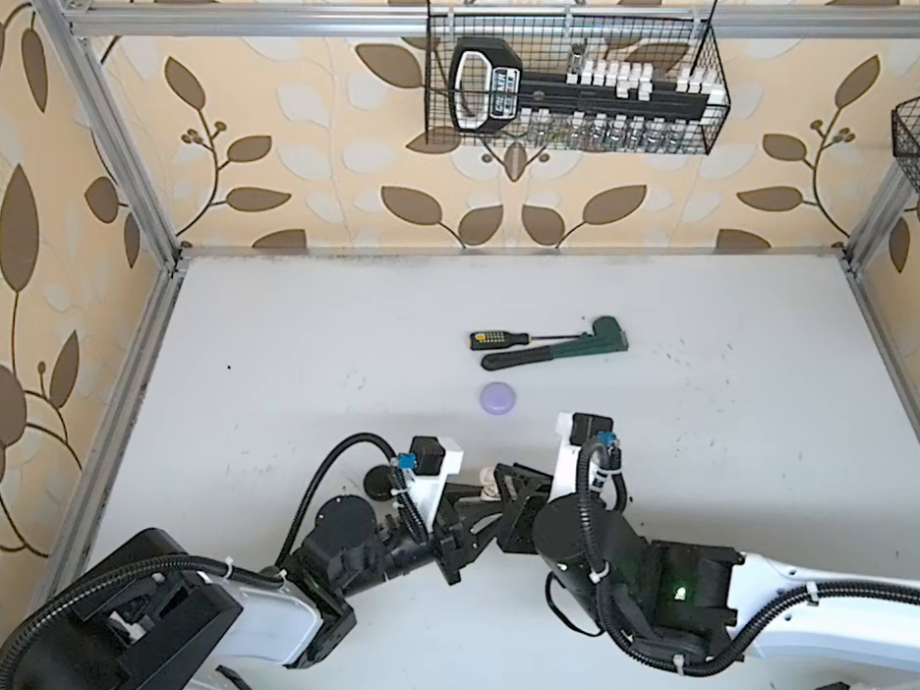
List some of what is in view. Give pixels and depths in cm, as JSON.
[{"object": "purple round earbud case", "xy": [497, 397], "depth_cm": 104.0}, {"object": "green handled tool", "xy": [510, 349], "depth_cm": 109.1}]
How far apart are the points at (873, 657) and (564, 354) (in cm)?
64.5
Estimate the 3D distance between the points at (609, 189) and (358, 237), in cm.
43.0
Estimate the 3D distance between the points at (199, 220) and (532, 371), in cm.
62.2
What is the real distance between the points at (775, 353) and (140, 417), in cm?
94.1
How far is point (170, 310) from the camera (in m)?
1.166
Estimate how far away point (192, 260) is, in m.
1.232
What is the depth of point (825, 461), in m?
0.981
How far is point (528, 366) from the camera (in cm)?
108.1
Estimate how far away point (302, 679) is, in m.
0.858
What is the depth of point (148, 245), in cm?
122.4
